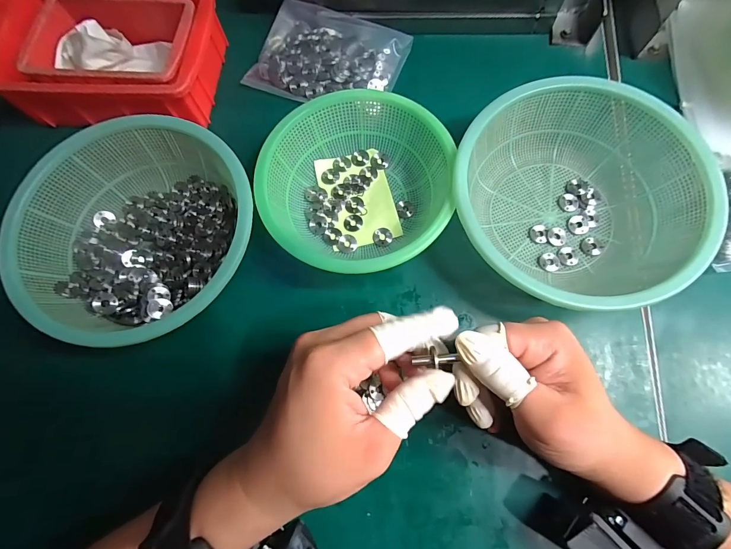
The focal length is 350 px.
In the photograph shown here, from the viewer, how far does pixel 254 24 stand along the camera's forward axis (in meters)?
0.429

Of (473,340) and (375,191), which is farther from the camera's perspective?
(375,191)

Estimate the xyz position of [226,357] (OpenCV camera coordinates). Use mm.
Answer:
(-121, 73, 309)

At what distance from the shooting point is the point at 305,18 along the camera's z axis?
38.7 centimetres

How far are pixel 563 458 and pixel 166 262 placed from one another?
0.335 meters

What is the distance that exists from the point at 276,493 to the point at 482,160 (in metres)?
0.294

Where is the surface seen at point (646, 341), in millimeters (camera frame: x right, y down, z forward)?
(229, 54, 287)

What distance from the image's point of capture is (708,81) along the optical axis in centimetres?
35.1

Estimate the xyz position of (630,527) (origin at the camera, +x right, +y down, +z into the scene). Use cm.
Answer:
(16.3, 15.6, 21.7)

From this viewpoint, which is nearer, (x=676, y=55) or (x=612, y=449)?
(x=612, y=449)

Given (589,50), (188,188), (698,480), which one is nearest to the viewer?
(698,480)

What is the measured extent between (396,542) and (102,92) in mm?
442

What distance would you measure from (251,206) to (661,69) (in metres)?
0.441

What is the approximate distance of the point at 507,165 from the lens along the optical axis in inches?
13.18

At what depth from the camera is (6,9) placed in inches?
13.81

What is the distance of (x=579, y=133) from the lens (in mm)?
320

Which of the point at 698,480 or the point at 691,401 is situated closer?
the point at 698,480

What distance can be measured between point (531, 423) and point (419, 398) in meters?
0.062

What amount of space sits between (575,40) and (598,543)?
450mm

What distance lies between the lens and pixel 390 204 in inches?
12.90

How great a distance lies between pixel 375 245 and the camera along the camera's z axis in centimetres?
32.0

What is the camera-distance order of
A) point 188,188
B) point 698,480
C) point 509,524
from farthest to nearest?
point 188,188, point 509,524, point 698,480

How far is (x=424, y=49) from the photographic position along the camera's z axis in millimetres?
391
